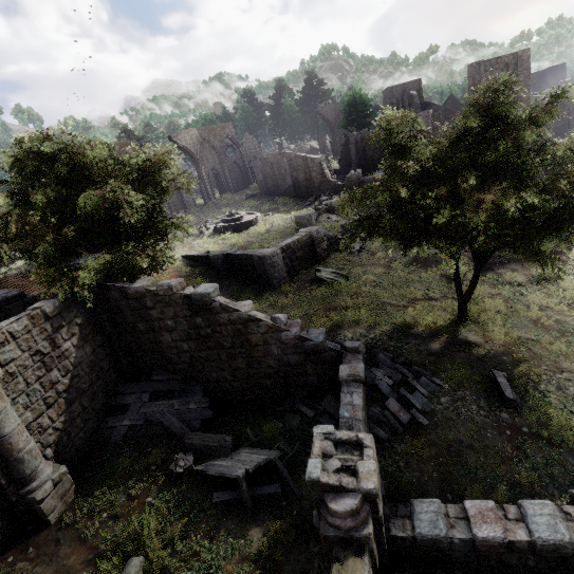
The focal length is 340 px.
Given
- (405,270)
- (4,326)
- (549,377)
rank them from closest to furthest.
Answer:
1. (4,326)
2. (549,377)
3. (405,270)

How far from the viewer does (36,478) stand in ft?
31.2

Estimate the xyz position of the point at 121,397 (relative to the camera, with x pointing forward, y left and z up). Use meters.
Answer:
(13.02, 6.27, -4.16)

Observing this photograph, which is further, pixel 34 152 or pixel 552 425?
pixel 34 152

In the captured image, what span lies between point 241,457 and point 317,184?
35.7m

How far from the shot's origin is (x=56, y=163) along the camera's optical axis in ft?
41.7

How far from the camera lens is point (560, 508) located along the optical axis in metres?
7.14

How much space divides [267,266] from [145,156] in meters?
9.76

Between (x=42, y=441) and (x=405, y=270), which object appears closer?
(x=42, y=441)

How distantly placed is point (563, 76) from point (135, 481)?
3780 inches

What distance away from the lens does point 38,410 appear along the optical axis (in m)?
10.4

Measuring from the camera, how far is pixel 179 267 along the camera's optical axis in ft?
88.4

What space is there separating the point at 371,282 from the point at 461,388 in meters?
9.79

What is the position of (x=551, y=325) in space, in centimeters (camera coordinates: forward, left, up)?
(1456, -1153, -163)

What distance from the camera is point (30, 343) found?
1037 centimetres

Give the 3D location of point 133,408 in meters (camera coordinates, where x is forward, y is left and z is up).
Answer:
(12.74, 5.67, -4.46)

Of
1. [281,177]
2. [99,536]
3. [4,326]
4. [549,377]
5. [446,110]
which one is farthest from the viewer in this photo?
[446,110]

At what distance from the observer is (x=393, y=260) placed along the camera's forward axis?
23.0 metres

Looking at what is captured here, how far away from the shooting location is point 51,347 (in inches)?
432

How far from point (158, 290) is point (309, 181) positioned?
33063mm

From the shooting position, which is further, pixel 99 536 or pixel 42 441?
pixel 42 441

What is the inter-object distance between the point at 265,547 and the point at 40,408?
770 cm

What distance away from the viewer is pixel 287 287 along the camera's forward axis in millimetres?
21837
